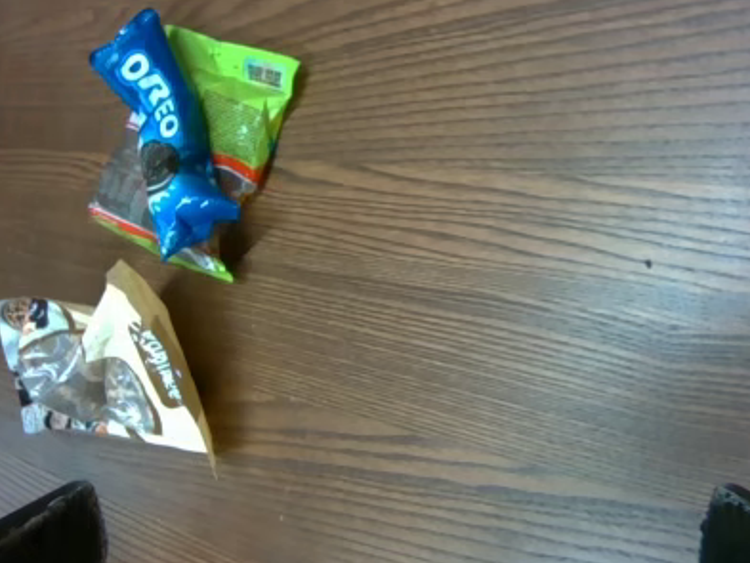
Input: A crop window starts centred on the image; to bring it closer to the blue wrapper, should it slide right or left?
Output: left
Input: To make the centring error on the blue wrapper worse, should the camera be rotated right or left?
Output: right
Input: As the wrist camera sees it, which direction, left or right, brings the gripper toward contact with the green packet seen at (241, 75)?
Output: left
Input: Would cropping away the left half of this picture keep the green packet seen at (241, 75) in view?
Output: no
